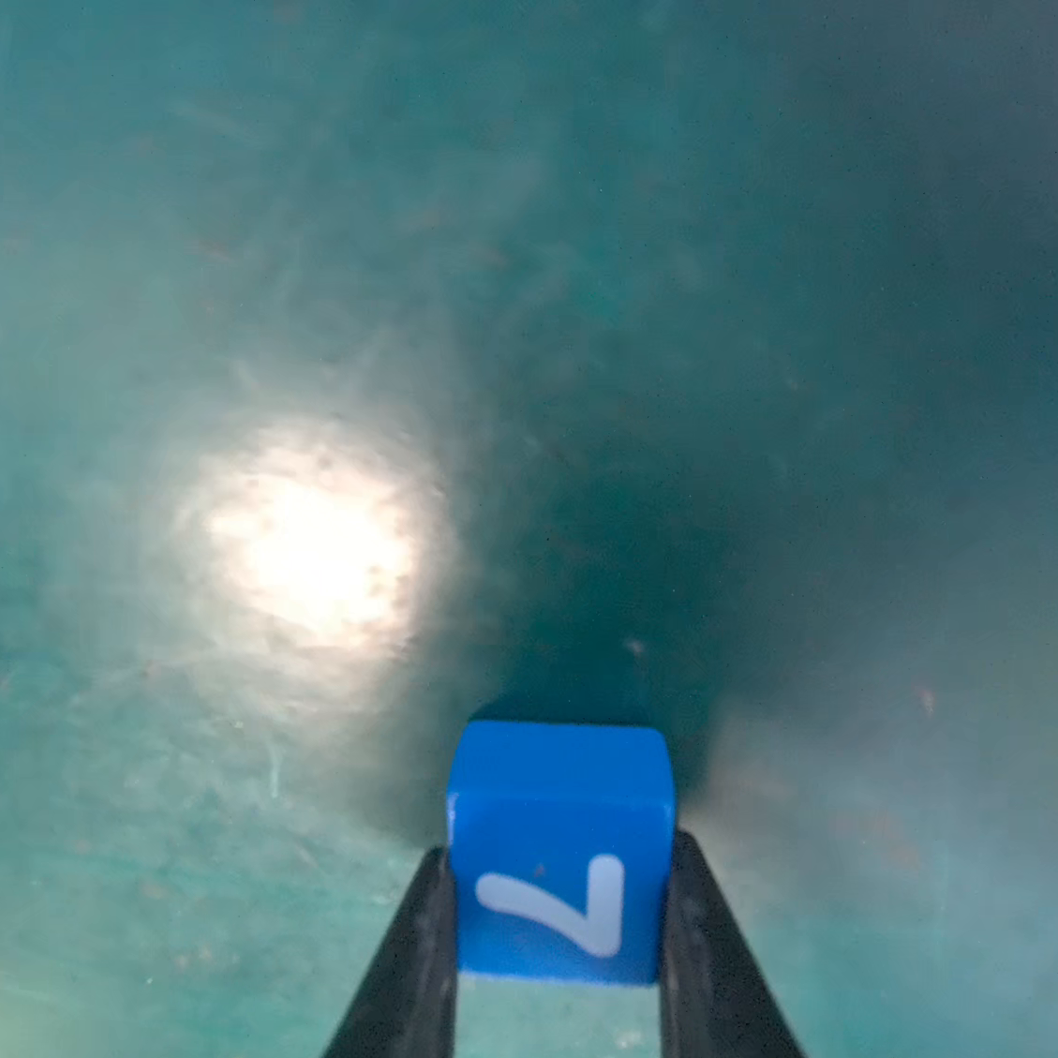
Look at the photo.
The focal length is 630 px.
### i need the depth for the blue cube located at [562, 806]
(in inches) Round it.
3 in

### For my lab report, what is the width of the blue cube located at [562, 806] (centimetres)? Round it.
3 cm

